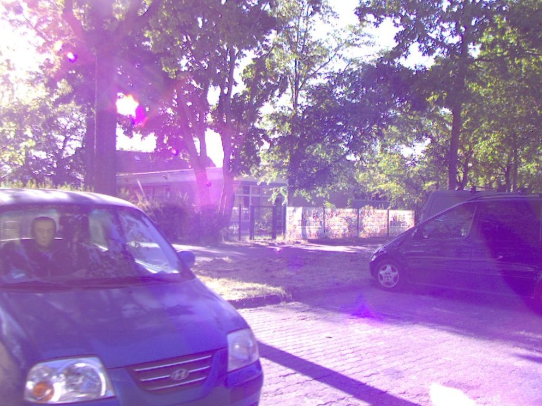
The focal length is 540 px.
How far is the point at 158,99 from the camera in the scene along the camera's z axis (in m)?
21.9

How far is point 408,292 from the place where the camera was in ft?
32.0

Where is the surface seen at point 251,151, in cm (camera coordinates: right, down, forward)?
(-89, -217, 2376)

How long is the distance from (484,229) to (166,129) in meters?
16.9

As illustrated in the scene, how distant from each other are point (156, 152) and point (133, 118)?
1.62 meters

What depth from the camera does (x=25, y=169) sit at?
3452 centimetres

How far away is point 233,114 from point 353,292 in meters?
17.7

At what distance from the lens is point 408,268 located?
983 cm

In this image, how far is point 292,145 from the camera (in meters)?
24.5

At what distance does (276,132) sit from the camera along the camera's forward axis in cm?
2529

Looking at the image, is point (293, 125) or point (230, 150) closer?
point (230, 150)

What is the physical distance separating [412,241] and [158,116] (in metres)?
14.9

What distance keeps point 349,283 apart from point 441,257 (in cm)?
163

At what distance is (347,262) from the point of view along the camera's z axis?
13631 millimetres

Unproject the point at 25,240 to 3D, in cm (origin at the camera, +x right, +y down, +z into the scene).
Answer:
(-228, 33, 491)

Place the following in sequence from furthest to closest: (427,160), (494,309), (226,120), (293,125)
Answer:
(427,160) → (293,125) → (226,120) → (494,309)

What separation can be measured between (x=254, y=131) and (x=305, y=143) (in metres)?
2.42

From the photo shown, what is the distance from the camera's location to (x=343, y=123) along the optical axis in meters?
23.8

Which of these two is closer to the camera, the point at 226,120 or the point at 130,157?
the point at 226,120

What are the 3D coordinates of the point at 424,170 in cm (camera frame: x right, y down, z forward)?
(863, -177, 3113)

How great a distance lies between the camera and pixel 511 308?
8.65m

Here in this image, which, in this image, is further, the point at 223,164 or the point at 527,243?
the point at 223,164

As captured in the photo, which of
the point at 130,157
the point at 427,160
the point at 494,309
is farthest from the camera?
the point at 130,157
